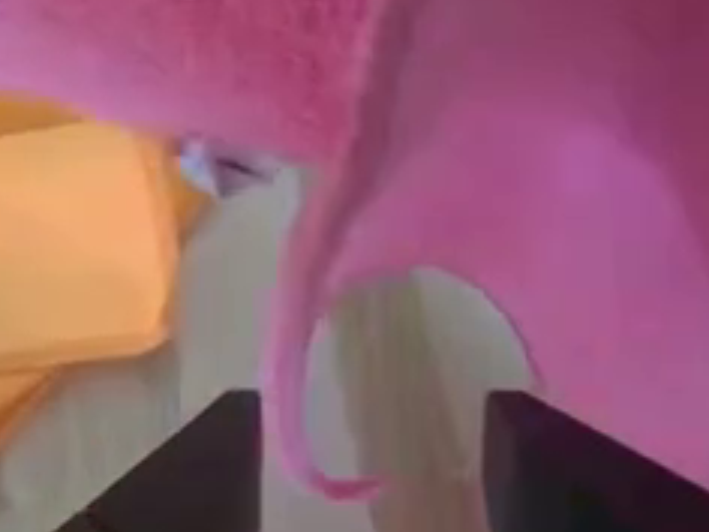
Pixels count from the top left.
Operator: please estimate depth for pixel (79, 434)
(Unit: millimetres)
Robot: 254 millimetres.
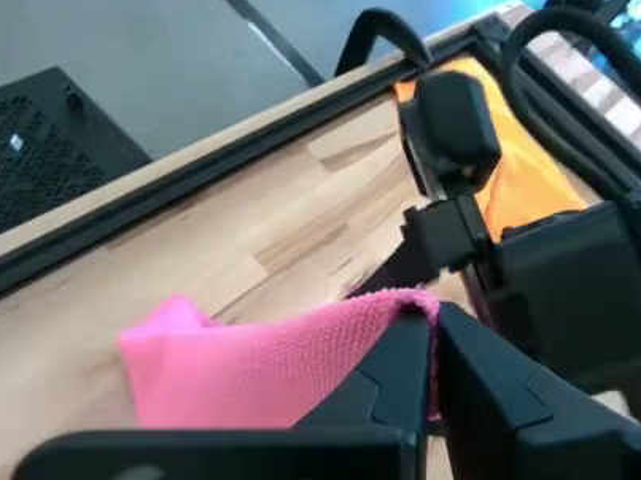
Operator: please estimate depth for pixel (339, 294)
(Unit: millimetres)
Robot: 441 millimetres.
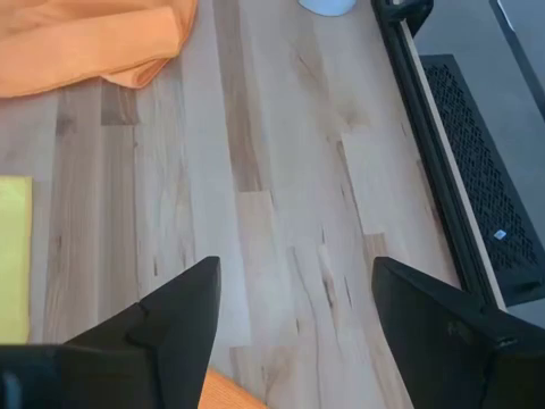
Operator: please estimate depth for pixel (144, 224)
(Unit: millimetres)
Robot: 351 millimetres.
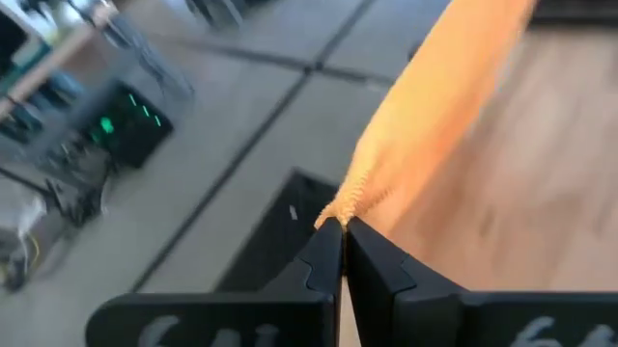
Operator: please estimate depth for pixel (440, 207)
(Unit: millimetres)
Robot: 427 millimetres.
